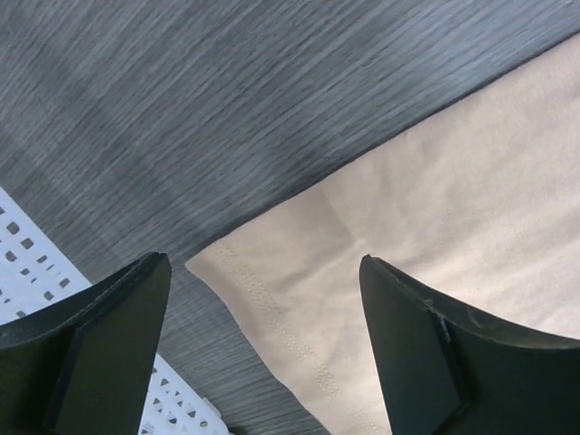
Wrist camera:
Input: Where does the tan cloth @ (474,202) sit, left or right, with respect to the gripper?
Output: right
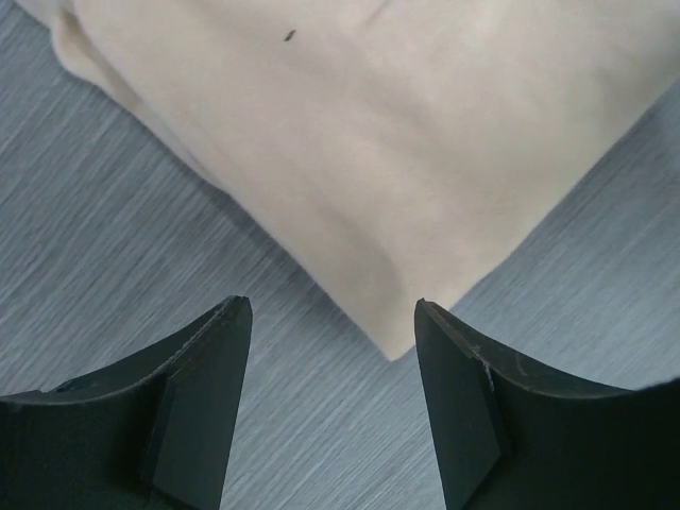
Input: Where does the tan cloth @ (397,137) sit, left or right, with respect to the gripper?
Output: right
